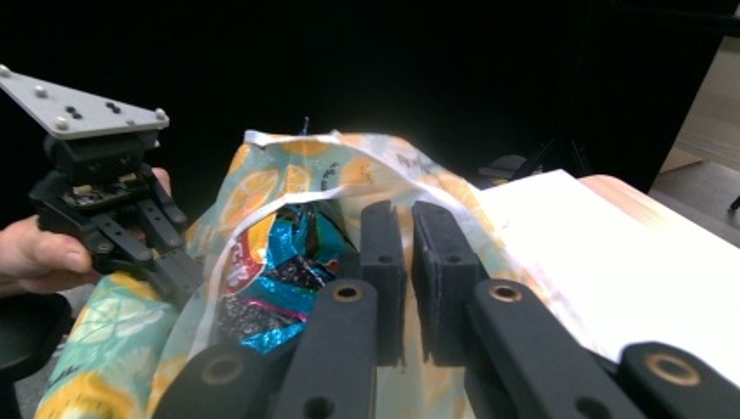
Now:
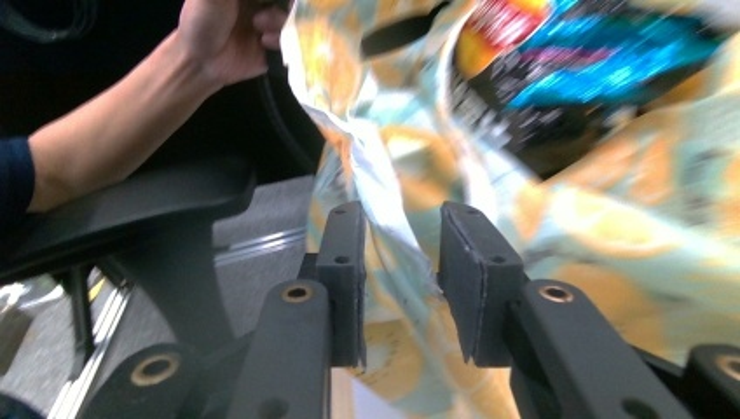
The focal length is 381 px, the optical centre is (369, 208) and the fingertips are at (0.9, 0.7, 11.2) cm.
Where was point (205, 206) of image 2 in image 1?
[5, 367]
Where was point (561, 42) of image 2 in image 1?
[270, 296]
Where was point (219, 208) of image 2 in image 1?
[18, 366]
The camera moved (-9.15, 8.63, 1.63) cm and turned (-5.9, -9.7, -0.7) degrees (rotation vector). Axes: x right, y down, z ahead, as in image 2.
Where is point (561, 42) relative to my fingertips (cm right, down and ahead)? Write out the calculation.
In image 1: (270, 296)
Lens distortion: small
Corrected for the turn = (270, 296) rotated by (5.9, 9.7, 0.7) degrees = (337, 253)
Parallax in x = 337 - 561 = -224 px
Pixels from centre = 337 - 369 = -32 px
Depth = (focal length * move right - pixels from centre * move ahead) / parallax = (381 * (-9.15) - (-32) * 1.63) / (-224) = (-3486.15 - (-52.16)) / (-224) = -3433.99 / (-224) = 15.3 cm
Right of the camera = (x - centre x) * depth / focal length = (561 - 369) * 15.3 / 381 = 7.7 cm
Down from the camera = (y - centre y) * depth / focal length = (42 - 208) * 15.3 / 381 = -6.7 cm
Offset = (right, down, depth) - fingertips = (7.7, -6.7, 15.3) - (0.9, 0.7, 11.2) = (6.8, -7.4, 4.1) cm
Between the fingers? no
